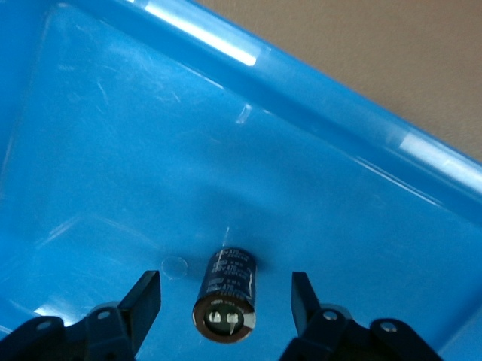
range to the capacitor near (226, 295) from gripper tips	0.030 meters
